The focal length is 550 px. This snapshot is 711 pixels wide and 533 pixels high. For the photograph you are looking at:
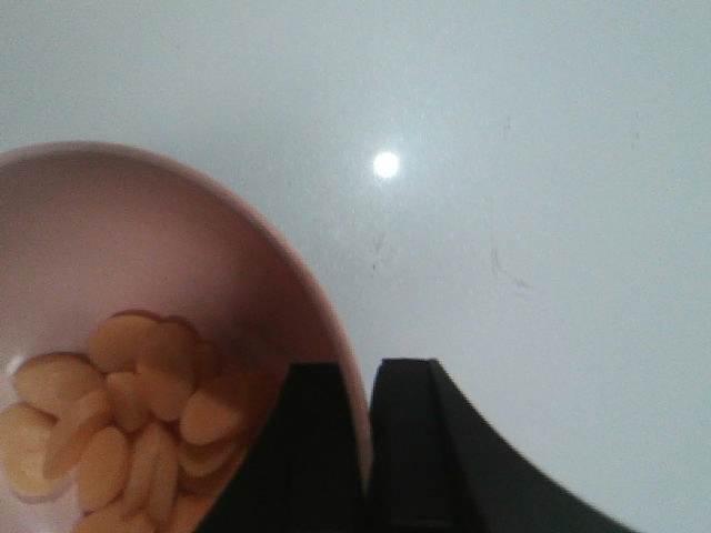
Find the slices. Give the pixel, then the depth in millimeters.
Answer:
[123,426], 151 millimeters

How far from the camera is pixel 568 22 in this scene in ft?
1.33

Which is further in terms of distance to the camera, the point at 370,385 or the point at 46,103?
the point at 46,103

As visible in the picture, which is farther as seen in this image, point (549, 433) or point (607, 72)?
point (607, 72)

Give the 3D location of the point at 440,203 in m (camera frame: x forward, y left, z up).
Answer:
(0.352, -0.057, 0.032)

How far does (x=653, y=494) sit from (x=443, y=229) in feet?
0.61

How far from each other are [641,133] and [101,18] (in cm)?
38.0

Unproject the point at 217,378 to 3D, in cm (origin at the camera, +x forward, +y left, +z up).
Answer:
(15.2, 3.7, -3.5)

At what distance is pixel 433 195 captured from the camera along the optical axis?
35.4 cm

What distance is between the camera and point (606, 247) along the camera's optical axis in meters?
0.35

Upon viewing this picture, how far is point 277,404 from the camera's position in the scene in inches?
3.90

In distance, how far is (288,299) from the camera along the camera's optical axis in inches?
5.82

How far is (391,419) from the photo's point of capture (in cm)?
10.0

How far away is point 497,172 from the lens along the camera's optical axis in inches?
14.24

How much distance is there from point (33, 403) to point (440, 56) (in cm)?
33.5

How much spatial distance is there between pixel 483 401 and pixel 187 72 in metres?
0.28

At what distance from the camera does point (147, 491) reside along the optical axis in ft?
0.48

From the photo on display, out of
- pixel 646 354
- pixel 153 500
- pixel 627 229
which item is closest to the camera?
pixel 153 500
